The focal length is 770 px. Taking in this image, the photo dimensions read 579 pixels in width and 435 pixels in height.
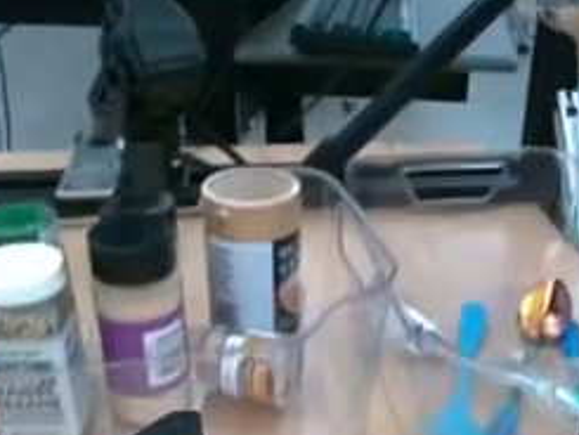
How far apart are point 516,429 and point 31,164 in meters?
0.612

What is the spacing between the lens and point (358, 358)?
0.391 m

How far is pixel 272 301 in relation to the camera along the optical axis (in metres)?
0.454

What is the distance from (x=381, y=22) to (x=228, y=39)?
0.637 ft

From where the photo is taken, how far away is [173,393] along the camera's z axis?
1.388 ft

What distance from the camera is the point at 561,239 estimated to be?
2.117 ft

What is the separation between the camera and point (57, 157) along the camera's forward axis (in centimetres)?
82.7

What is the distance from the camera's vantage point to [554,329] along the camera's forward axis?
506 millimetres

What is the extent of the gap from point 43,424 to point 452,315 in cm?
28.5

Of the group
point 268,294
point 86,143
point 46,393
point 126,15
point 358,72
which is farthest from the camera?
point 358,72

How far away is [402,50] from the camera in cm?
92.3

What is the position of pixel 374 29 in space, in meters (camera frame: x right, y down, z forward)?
(0.103, -0.223, 0.945)

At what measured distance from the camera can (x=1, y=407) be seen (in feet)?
1.262

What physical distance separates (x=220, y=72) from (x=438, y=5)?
13.67 inches

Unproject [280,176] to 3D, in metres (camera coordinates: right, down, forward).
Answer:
(-0.005, -0.024, 0.468)

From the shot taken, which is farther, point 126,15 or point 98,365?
point 126,15

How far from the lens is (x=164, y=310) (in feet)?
1.318

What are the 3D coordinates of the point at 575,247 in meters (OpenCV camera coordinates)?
(0.239, 0.025, 0.631)

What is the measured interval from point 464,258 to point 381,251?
22.6 centimetres

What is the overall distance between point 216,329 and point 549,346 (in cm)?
22.1

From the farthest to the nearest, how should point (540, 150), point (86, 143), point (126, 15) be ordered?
point (86, 143) > point (540, 150) > point (126, 15)

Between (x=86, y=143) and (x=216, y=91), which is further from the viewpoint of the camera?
(x=216, y=91)
